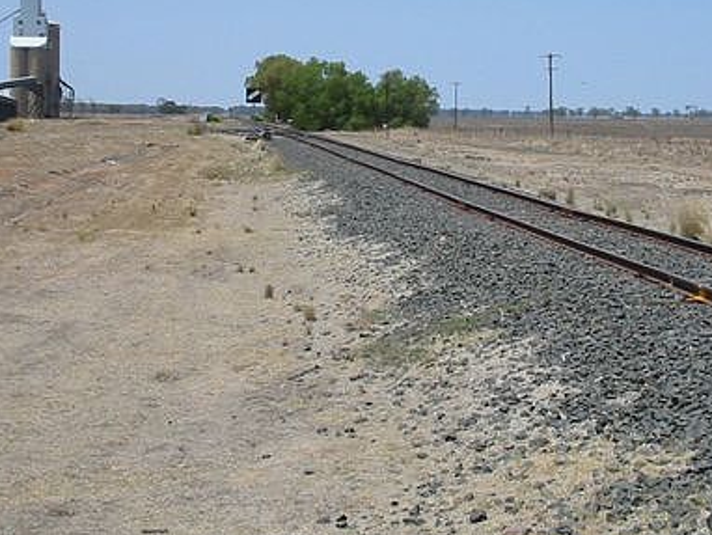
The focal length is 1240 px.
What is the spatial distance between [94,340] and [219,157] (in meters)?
45.1

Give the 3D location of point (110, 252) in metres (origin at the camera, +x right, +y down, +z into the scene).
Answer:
(-4.91, -0.30, 25.01)

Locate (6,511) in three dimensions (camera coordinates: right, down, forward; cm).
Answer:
(-265, 185, 958)

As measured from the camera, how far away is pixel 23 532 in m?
9.03

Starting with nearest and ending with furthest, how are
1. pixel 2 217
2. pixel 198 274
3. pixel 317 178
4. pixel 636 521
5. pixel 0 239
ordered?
pixel 636 521 < pixel 198 274 < pixel 0 239 < pixel 2 217 < pixel 317 178

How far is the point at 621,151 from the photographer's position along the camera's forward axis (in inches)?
2971

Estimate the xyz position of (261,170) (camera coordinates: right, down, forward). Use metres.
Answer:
(-3.68, -3.79, 48.61)

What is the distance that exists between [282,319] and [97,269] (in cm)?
761

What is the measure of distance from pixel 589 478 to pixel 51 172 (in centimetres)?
4686

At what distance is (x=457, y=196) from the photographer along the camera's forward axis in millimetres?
29563

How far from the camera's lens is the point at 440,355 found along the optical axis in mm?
11866

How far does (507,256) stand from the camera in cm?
1694

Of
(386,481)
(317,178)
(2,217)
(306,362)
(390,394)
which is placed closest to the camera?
(386,481)

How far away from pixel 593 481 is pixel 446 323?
577 centimetres

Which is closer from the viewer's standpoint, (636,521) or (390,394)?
(636,521)

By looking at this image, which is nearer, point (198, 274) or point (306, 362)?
point (306, 362)

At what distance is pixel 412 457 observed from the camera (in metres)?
9.14

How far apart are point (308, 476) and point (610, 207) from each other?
1928cm

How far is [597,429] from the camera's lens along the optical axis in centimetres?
828

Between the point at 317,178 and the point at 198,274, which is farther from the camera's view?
the point at 317,178

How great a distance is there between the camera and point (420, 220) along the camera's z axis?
76.5 ft

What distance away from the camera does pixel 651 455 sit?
7.51 m

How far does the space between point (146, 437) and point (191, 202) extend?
2415cm
